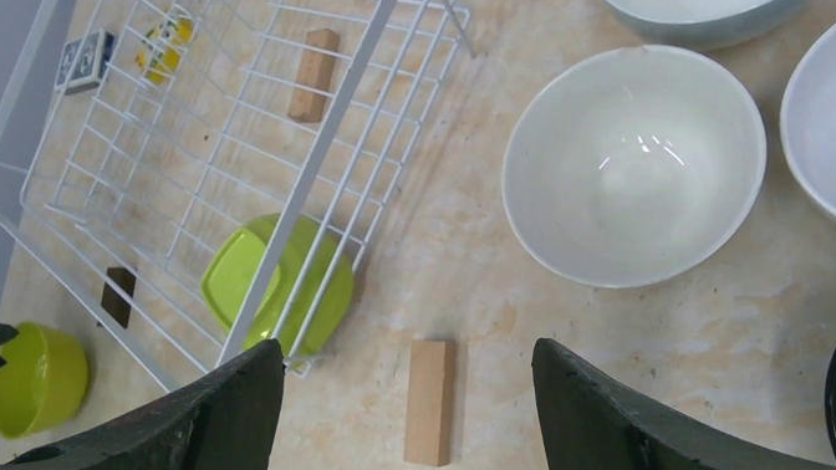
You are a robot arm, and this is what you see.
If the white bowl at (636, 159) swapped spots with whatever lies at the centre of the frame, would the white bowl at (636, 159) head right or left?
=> left
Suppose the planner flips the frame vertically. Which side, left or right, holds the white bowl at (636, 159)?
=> right
